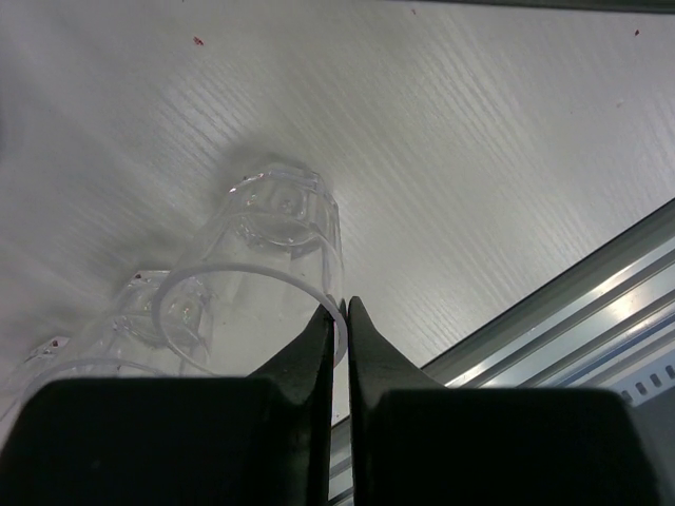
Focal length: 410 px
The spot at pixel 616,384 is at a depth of 28.1 cm.
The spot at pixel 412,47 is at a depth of 16.4 cm.
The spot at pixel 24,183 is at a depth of 17.3 cm.
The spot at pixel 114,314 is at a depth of 19.7 cm.
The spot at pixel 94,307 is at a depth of 20.8 cm.
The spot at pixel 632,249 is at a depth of 22.9 cm.
